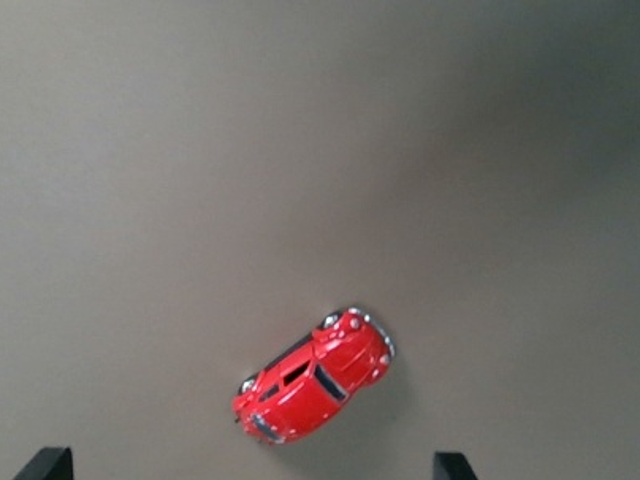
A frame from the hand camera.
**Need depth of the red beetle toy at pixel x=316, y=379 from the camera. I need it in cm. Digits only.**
34.3

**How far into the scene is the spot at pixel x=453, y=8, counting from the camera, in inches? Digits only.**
12.7

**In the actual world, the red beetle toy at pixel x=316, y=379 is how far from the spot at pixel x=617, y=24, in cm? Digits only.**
25.1

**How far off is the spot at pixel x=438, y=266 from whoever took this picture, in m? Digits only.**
0.360

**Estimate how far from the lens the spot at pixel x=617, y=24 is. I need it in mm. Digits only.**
329

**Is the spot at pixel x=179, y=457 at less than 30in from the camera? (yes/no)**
Yes

